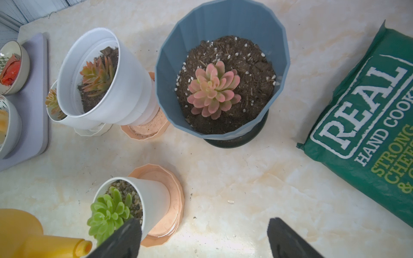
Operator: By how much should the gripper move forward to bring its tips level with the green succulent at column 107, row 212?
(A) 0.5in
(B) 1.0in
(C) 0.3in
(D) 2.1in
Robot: D
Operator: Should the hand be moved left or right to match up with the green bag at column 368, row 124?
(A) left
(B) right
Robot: B
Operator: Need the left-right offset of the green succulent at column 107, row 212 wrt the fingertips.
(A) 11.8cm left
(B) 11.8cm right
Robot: A
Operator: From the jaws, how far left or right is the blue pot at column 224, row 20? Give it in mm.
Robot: 20mm right
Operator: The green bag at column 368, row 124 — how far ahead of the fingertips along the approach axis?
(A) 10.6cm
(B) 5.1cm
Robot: A
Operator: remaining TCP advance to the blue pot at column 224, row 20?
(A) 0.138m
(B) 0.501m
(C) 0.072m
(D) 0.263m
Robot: A
